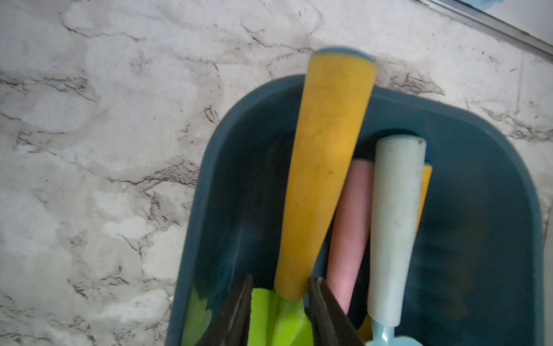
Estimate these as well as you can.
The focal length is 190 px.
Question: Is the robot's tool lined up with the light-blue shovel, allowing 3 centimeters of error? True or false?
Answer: False

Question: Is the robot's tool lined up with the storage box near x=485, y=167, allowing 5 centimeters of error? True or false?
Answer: False

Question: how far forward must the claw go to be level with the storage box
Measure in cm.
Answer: 3.6 centimeters

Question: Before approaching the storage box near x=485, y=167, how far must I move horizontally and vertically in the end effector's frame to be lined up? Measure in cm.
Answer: 11.4 centimeters to the right, 4.4 centimeters up

